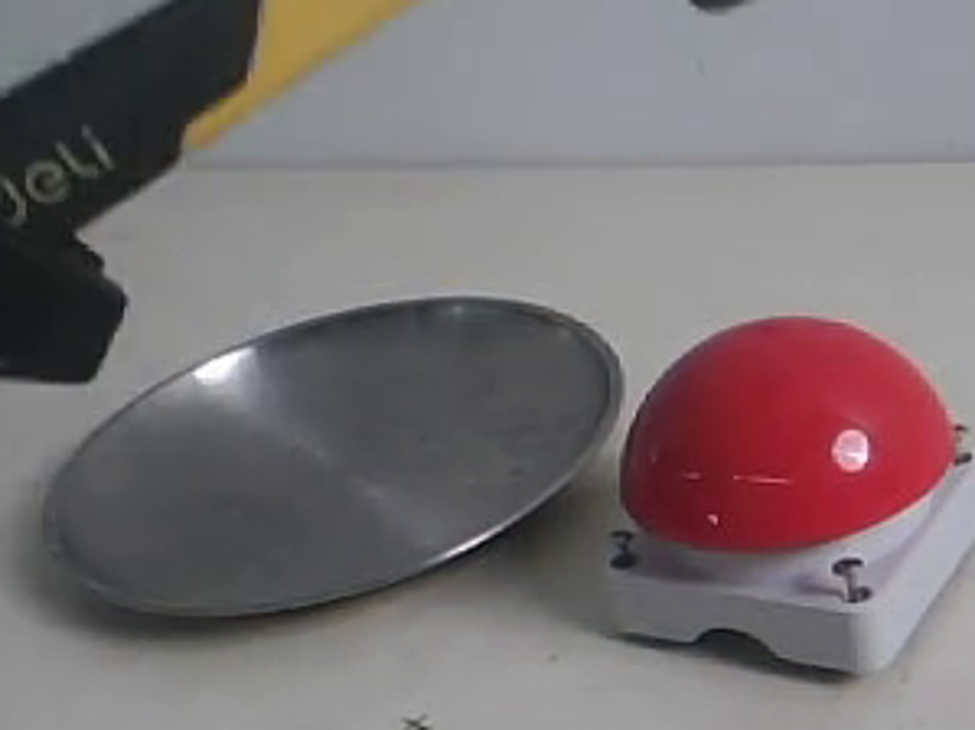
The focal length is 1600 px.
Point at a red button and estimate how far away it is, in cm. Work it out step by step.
Pixel: (790, 431)
Opposite edges: (630, 433), (953, 433)
Apparent size = 953 - 630 = 323 px
Physical size ≈ 8.8 cm
Depth = focal length * physical size / apparent size = 1600 * 8.8 / 323 = 43.6 cm
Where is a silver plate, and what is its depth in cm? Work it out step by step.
Pixel: (334, 457)
Opposite edges: (50, 552), (616, 364)
Apparent size = sqrt((616 - 50)^2 + (552 - 364)^2) = 596 px
Physical size ≈ 20.2 cm
Depth = focal length * physical size / apparent size = 1600 * 20.2 / 596 = 54.2 cm
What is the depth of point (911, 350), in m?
0.573
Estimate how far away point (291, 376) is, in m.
0.639
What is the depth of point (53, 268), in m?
0.316
